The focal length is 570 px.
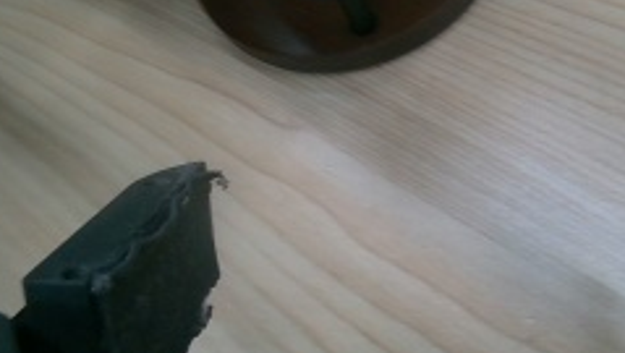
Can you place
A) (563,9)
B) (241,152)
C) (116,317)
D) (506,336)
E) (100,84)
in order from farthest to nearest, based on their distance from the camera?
(100,84), (241,152), (563,9), (506,336), (116,317)

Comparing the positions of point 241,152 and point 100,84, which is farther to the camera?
point 100,84

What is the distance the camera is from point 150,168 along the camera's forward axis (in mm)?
194

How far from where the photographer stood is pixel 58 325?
2.71 inches

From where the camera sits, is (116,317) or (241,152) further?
(241,152)

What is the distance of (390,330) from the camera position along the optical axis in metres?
0.149

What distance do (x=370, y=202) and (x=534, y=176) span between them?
46 mm

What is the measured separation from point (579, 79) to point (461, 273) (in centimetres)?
6.4

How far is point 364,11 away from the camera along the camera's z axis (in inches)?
6.17

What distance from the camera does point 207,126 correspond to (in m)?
0.191

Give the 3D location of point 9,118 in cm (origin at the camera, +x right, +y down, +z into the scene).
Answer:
(-11.0, -2.1, 22.4)

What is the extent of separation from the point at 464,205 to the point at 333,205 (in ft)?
0.124

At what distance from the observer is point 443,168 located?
0.157 metres

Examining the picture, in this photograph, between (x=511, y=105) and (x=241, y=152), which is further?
(x=241, y=152)

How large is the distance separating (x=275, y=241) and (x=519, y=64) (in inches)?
3.46

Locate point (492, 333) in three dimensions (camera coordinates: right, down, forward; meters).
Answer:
(0.045, 0.039, 0.139)

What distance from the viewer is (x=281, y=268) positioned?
16.6cm

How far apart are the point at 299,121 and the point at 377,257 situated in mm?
50

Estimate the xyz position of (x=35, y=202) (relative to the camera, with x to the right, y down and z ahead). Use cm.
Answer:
(-9.3, 0.9, 20.6)

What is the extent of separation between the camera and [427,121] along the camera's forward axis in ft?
0.536

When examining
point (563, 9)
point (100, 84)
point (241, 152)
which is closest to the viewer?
point (563, 9)

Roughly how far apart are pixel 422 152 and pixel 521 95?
3.3cm

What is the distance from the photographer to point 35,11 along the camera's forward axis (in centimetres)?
23.9
